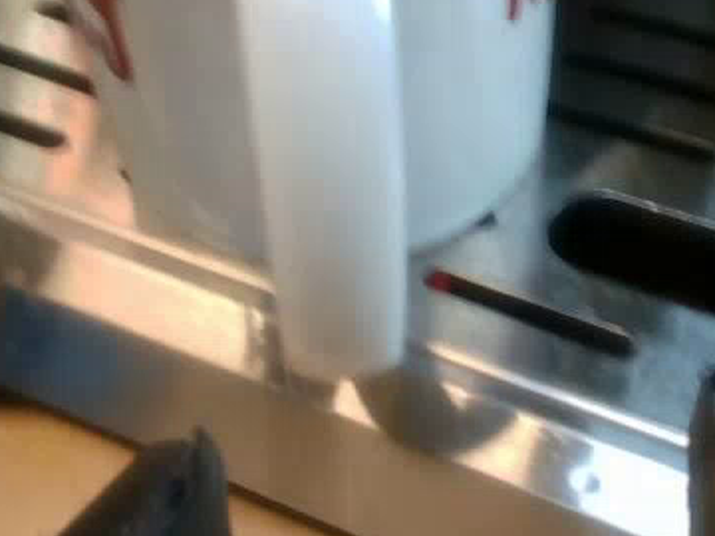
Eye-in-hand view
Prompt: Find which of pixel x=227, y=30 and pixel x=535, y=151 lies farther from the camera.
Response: pixel x=535, y=151

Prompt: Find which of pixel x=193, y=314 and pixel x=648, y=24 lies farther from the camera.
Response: pixel x=648, y=24

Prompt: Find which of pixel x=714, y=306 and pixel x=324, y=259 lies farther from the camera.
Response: pixel x=714, y=306

